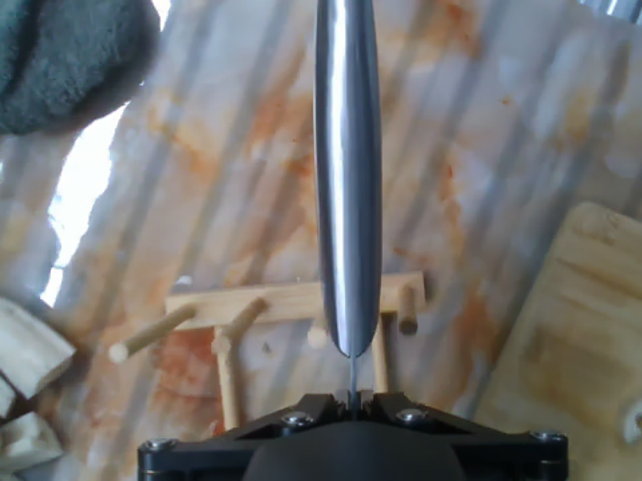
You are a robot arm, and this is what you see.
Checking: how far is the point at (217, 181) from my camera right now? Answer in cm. 37.7cm
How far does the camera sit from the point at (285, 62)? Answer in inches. 14.4in
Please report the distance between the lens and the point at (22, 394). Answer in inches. 15.6in
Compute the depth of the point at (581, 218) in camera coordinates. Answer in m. 0.341m
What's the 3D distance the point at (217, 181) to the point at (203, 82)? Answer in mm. 60mm
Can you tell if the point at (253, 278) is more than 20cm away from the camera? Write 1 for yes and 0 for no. 1
